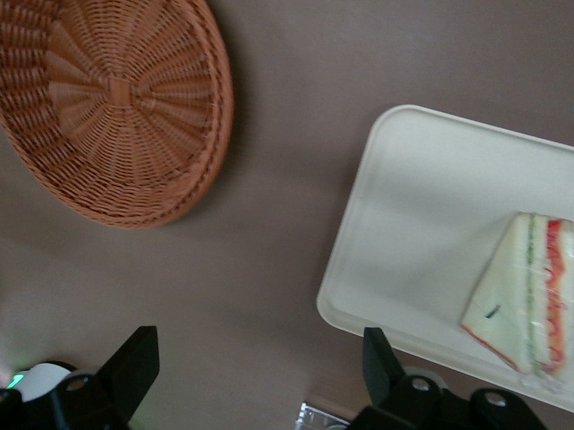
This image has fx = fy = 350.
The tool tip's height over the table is 9.4 inches.
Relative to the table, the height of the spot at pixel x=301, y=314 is 0.0 inches.
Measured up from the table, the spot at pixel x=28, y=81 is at 1.0 inches.
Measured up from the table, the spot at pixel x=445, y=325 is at 0.0 inches.
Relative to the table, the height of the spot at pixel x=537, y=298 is 2.4 inches.
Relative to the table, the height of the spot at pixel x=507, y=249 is 0.7 inches.
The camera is 14.4 inches above the table.
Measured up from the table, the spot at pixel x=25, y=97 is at 1.2 inches.
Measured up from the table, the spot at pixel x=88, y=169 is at 0.6 inches.
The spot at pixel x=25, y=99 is 1.2 inches above the table.
